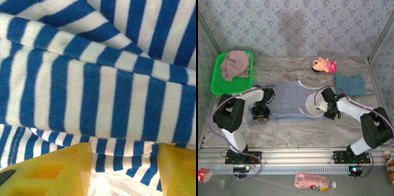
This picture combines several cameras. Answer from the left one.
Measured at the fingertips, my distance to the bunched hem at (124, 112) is 37 mm.
